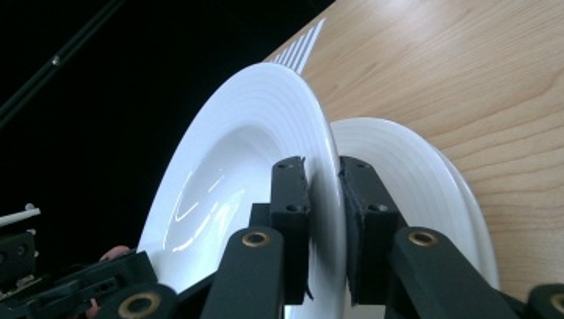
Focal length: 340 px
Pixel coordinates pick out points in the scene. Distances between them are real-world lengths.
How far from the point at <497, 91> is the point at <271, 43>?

It's about 142.0 cm.

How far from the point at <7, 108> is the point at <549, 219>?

It's about 127.5 cm.

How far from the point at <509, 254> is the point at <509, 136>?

It's about 6.0 cm.

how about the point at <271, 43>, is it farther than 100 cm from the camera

yes

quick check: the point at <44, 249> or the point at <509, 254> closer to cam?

The point at <509, 254>.

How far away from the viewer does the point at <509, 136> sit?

Depth: 15.8 cm.

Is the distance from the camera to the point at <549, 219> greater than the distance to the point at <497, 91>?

no

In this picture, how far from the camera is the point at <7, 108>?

I'd say 101.1 cm.

